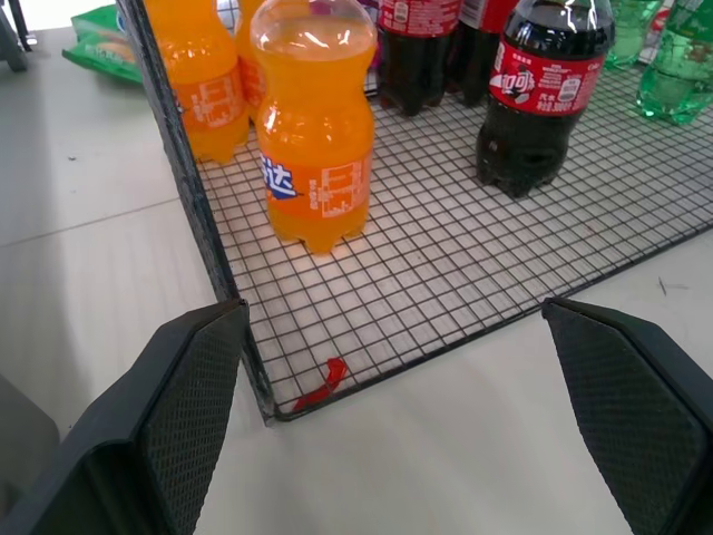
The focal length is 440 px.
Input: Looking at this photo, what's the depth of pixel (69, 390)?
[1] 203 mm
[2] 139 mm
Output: 1
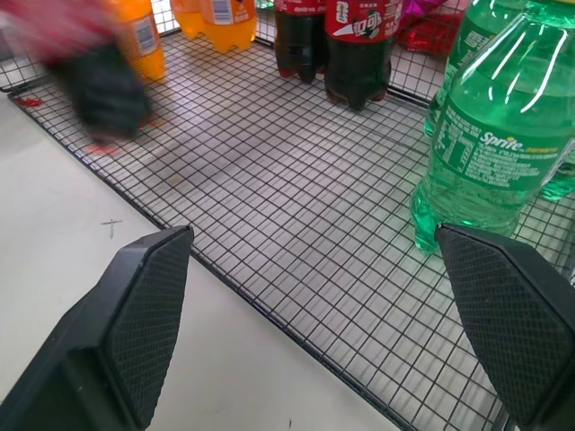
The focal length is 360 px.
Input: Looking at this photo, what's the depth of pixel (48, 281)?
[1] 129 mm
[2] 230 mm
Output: 2
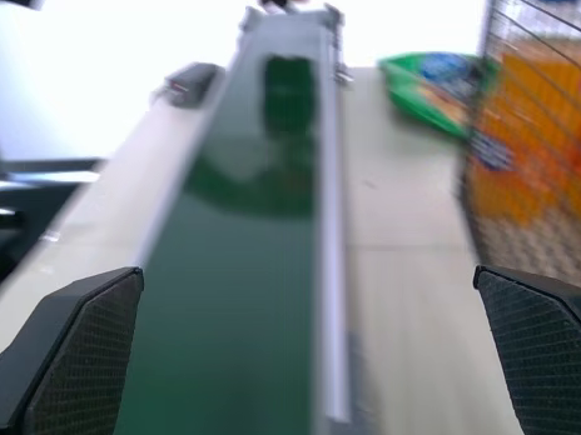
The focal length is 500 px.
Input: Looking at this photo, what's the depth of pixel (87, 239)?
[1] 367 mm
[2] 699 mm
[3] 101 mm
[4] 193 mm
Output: 1
